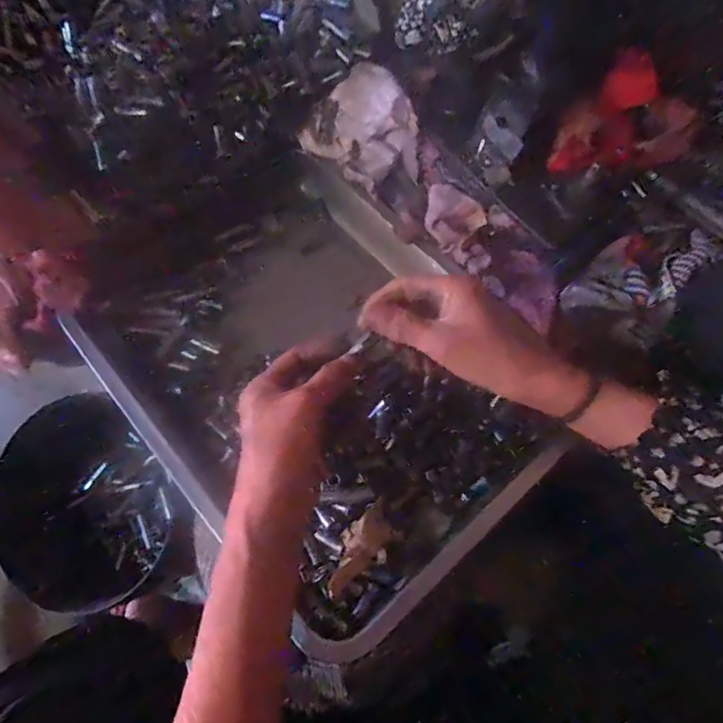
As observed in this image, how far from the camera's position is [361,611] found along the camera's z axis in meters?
0.33

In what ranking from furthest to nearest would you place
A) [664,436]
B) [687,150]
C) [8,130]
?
1. [687,150]
2. [8,130]
3. [664,436]

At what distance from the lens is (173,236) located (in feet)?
1.40

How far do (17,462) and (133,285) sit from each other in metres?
0.30

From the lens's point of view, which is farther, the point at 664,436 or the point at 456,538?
the point at 456,538

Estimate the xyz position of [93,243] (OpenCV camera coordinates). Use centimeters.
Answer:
(-21.5, -9.4, 39.3)

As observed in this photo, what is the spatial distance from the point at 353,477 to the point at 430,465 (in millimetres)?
60

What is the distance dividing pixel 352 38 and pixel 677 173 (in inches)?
12.07

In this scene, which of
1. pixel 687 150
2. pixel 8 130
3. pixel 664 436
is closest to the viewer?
pixel 664 436

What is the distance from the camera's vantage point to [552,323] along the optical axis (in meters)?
0.39

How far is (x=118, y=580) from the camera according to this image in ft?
1.89

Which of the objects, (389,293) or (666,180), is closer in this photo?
(389,293)

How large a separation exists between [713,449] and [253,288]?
0.38m

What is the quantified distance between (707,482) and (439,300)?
0.20 m

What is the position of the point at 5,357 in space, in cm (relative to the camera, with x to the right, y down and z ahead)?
(-30.3, -0.3, 41.6)

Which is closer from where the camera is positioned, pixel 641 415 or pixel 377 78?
pixel 641 415

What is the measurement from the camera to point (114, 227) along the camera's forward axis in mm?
399

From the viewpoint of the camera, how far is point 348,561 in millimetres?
328

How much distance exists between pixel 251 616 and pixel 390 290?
8.04 inches

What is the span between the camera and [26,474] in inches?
21.85

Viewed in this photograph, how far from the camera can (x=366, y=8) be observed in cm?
45.7

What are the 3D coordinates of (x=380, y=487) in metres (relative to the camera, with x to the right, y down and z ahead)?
(0.014, 0.093, 0.359)

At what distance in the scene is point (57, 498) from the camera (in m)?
0.57
